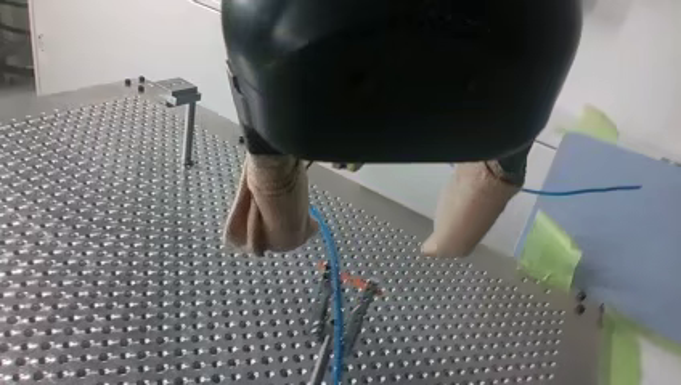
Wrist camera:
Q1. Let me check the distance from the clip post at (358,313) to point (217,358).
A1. 17.7 cm

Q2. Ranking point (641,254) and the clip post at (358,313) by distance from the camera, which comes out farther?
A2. Point (641,254)

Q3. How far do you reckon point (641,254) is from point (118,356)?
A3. 73.0 cm

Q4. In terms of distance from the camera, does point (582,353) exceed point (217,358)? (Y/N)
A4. Y

